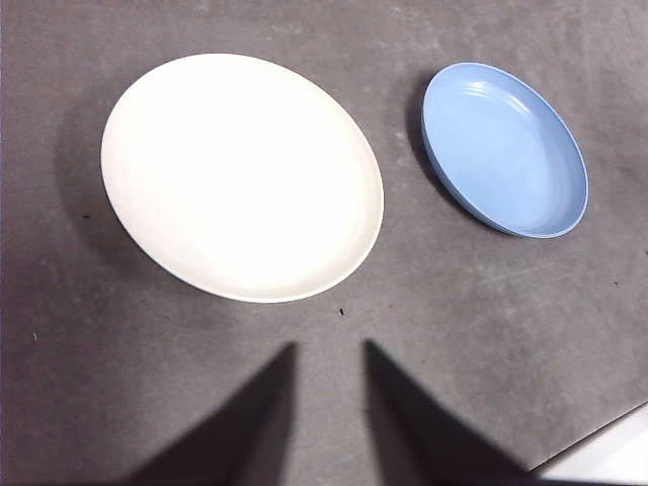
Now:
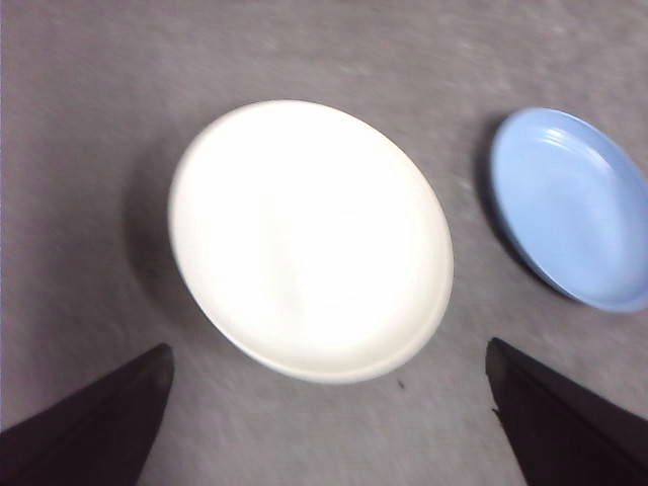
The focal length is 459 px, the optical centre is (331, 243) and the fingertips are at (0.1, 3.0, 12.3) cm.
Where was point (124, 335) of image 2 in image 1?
[59, 273]
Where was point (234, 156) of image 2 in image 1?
[167, 105]
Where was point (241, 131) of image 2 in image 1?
[172, 80]
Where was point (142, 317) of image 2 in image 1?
[77, 256]
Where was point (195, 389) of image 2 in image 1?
[135, 321]
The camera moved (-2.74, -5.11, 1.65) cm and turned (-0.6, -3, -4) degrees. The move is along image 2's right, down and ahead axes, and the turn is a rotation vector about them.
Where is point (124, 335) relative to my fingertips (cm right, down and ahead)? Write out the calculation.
In image 1: (59, 273)
Lens distortion: small
Without the rotation = (59, 273) rotated by (0.6, 3, 4) degrees = (89, 250)
Shift in y = 250 - 335 = -85 px
Pixels from centre = 250 - 243 = 7 px
Depth = (focal length * move down - pixels from centre * move ahead) / shift = (459 * (-5.11) - 7 * 1.65) / (-85) = (-2345.49 - 11.55) / (-85) = -2357.04 / (-85) = 27.7 cm
Right of the camera = (x - centre x) * depth / focal length = (124 - 331) * 27.7 / 459 = -12.5 cm
Down from the camera = (y - centre y) * depth / focal length = (335 - 243) * 27.7 / 459 = 5.6 cm
Offset = (right, down, depth) - fingertips = (-12.5, 5.6, 27.7) - (0.1, 3.0, 12.3) = (-12.6, 2.6, 15.4) cm
Is that point where the fingertips would close? no
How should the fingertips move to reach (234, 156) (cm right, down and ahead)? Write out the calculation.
In image 1: (167, 105)
Lens distortion: small
Without the rotation = (167, 105) rotated by (0.6, 3, 4) degrees = (203, 92)
Shift in y = 92 - 156 = -64 px
Pixels from centre = 92 - 243 = -151 px
Depth = (focal length * move down - pixels from centre * move ahead) / shift = (459 * (-5.11) - (-151) * 1.65) / (-64) = (-2345.49 - (-249.15)) / (-64) = -2096.34 / (-64) = 32.8 cm
Right of the camera = (x - centre x) * depth / focal length = (234 - 331) * 32.8 / 459 = -6.9 cm
Down from the camera = (y - centre y) * depth / focal length = (156 - 243) * 32.8 / 459 = -6.2 cm
Offset = (right, down, depth) - fingertips = (-6.9, -6.2, 32.8) - (0.1, 3.0, 12.3) = (-7.0, -9.2, 20.5) cm
Is that point where the fingertips would close? no
